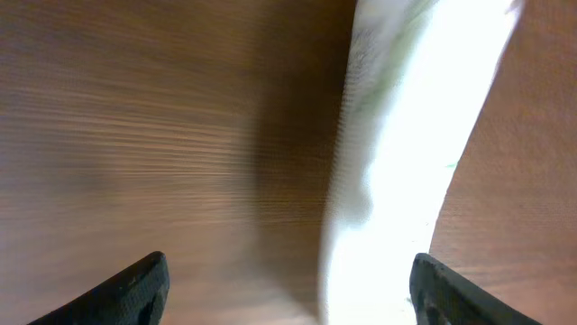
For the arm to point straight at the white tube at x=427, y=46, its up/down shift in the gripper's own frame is 64 mm up.
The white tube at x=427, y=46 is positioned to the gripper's right.
